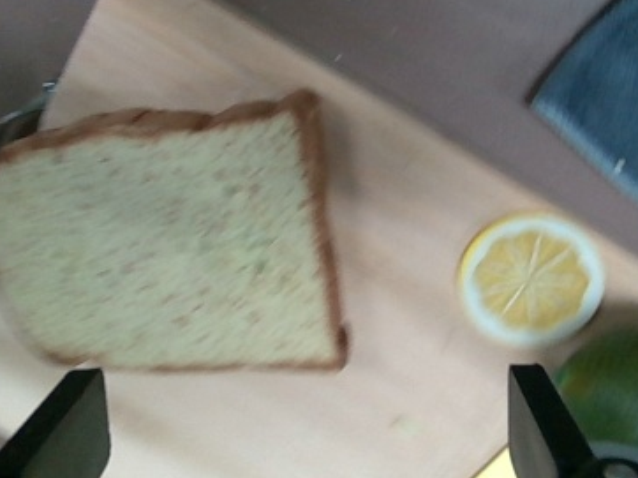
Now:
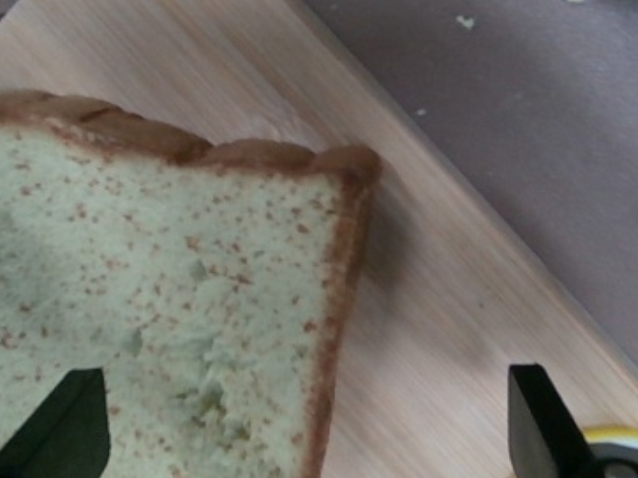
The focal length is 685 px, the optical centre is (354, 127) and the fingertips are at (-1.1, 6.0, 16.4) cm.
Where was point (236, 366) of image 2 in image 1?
[268, 241]
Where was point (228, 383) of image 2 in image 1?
[266, 253]
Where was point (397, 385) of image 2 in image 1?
[370, 231]
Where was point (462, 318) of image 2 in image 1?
[397, 177]
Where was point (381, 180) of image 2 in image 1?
[322, 106]
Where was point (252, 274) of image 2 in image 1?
[259, 183]
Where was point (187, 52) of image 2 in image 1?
[182, 62]
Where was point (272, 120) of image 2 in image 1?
[246, 89]
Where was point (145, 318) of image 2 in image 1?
[205, 228]
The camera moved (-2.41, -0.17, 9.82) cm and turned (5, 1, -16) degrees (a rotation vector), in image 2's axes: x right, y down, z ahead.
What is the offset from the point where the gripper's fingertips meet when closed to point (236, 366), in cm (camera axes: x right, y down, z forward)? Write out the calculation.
Match in image 1: (268, 241)
Lens distortion: small
Without the rotation = (268, 241) rotated by (-5, -1, 16) degrees = (217, 272)
Disparity in y = 272 - 366 = -94 px
Pixels from centre = 272 - 127 = 145 px
Depth = (focal length * move down - pixels from centre * move ahead) / disparity = (685 * (-0.17) - 145 * 9.82) / (-94) = (-116.45 - 1423.9) / (-94) = -1540.35 / (-94) = 16.4 cm
Right of the camera = (x - centre x) * depth / focal length = (236 - 354) * 16.4 / 685 = -2.8 cm
Down from the camera = (y - centre y) * depth / focal length = (366 - 127) * 16.4 / 685 = 5.7 cm
From the fingertips = (right, down, depth) - fingertips = (-2.8, 5.7, 16.4) - (-1.1, 6.0, 16.4) = (-1.7, -0.3, 0.0) cm
If I closed now, would that point be between the fingertips? yes
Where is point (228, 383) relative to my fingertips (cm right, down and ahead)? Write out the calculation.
Match in image 1: (266, 253)
Lens distortion: small
Without the rotation = (266, 253) rotated by (-5, -1, 16) degrees = (212, 284)
Disparity in y = 284 - 383 = -99 px
Pixels from centre = 284 - 127 = 157 px
Depth = (focal length * move down - pixels from centre * move ahead) / disparity = (685 * (-0.17) - 157 * 9.82) / (-99) = (-116.45 - 1541.74) / (-99) = -1658.19 / (-99) = 16.7 cm
Right of the camera = (x - centre x) * depth / focal length = (228 - 354) * 16.7 / 685 = -3.1 cm
Down from the camera = (y - centre y) * depth / focal length = (383 - 127) * 16.7 / 685 = 6.2 cm
From the fingertips = (right, down, depth) - fingertips = (-3.1, 6.2, 16.7) - (-1.1, 6.0, 16.4) = (-2.0, 0.2, 0.3) cm
If I closed now, would that point be between the fingertips? maybe
